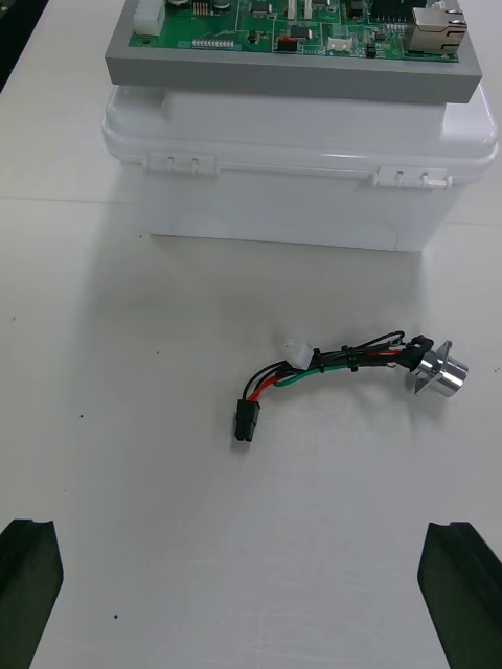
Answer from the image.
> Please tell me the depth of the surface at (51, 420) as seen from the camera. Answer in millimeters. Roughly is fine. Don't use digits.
two hundred seventy-eight millimetres
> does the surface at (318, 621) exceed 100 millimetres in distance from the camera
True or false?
true
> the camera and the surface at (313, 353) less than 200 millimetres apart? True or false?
false
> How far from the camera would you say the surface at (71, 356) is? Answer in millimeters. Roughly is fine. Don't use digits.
three hundred millimetres
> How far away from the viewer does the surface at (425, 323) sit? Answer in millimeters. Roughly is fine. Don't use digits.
three hundred nineteen millimetres
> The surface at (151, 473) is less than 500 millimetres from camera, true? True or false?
true
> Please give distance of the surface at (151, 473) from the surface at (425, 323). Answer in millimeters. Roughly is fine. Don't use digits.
two hundred thirty millimetres
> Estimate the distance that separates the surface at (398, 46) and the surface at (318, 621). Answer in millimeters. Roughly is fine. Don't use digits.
three hundred eighteen millimetres
